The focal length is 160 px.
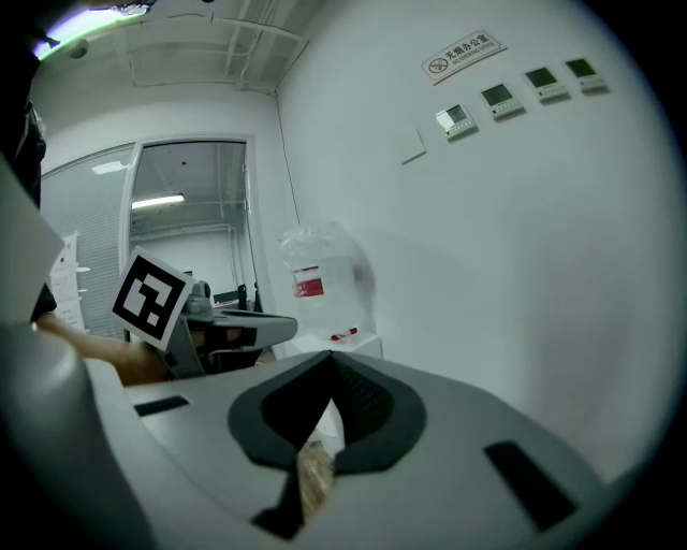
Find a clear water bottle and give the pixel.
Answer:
[323, 283]

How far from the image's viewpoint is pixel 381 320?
1.930ft

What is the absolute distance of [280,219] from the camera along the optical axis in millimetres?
1092

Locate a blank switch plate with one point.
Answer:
(413, 147)

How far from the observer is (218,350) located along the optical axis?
0.126m

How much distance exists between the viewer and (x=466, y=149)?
264mm

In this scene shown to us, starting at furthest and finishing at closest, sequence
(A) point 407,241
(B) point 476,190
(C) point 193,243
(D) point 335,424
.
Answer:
(C) point 193,243
(D) point 335,424
(A) point 407,241
(B) point 476,190

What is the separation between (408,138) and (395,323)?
592 mm

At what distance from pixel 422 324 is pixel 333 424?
1.819ft

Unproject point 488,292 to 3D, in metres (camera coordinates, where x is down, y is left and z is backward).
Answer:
(0.044, -0.344, -0.293)

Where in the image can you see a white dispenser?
[346,345]

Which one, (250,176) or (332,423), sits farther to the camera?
(250,176)

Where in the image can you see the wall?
(515,270)

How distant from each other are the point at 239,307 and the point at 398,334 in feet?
11.131

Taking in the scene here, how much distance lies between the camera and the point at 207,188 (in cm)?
252.4

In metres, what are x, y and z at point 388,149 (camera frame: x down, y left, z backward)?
(-0.391, -0.155, -0.429)

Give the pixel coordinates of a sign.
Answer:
[464,55]

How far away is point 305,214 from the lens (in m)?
0.905

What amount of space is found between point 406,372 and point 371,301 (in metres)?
0.553

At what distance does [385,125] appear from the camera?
40.6cm

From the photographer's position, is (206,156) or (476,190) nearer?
(476,190)

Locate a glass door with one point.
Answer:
(194, 216)

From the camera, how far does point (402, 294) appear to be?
49.9 cm
